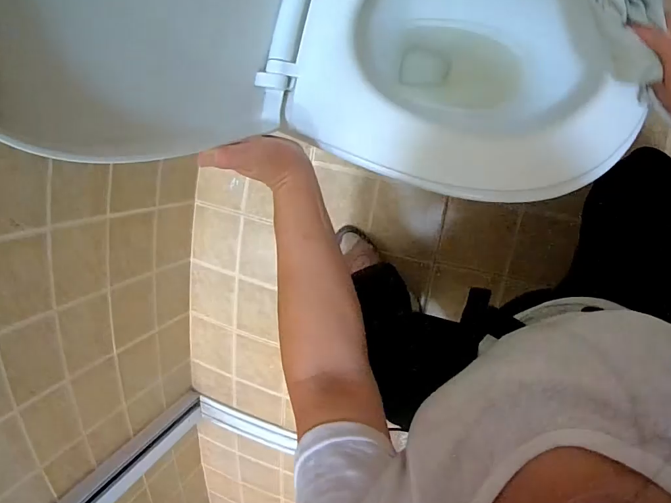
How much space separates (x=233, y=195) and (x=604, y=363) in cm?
85.7

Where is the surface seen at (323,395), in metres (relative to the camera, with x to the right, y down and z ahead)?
(-0.015, 0.132, 0.357)

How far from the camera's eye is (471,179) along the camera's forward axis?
0.431m

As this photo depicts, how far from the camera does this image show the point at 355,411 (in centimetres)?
34.6

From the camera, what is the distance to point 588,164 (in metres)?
0.368

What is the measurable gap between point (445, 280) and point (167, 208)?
2.103 feet

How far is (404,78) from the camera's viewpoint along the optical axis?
0.622 metres

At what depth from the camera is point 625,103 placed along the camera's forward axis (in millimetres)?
324

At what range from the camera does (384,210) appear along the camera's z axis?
82.7 cm

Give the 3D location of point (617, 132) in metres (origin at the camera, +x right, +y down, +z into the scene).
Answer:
(0.298, -0.124, 0.341)

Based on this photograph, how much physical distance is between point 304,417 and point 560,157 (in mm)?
387

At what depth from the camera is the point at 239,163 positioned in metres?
0.354

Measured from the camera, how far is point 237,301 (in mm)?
994

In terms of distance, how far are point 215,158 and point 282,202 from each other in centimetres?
8.1

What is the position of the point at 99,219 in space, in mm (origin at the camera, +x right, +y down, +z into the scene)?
(-458, -44, 676)

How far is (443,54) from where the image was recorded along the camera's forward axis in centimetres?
58.3
